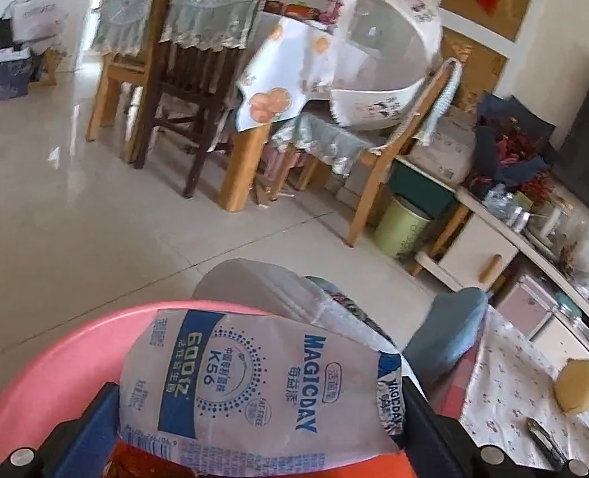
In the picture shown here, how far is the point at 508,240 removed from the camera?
121.1cm

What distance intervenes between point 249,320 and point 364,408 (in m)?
0.04

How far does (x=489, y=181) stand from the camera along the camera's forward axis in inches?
49.78

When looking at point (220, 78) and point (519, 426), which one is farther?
point (220, 78)

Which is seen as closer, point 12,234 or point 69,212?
point 12,234

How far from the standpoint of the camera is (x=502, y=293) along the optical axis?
1258 mm

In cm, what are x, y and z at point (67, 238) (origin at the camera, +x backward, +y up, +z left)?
(-89.4, 2.5, 68.6)

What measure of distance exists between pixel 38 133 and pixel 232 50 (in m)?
1.23

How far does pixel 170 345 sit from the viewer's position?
9.5cm

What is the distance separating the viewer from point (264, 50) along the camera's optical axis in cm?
98.5

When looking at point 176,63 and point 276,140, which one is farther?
point 276,140

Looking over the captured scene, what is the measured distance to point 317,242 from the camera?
1407 mm

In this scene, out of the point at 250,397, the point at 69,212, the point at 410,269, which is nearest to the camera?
the point at 250,397

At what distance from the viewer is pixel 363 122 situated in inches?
49.86

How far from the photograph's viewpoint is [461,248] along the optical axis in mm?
1329

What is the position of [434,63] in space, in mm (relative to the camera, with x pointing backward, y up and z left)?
(-1093, 660, -524)

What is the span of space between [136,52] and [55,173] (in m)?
0.59

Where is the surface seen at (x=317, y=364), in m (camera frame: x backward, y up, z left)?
(-0.094, -0.035, -0.007)

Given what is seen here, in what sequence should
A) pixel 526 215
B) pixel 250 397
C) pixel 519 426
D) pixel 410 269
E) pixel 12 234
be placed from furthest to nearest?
pixel 410 269, pixel 526 215, pixel 12 234, pixel 519 426, pixel 250 397

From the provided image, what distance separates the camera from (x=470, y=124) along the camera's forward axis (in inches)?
52.99

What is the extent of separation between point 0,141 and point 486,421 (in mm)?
2045

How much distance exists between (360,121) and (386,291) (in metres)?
0.66

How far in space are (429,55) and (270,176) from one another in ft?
2.91
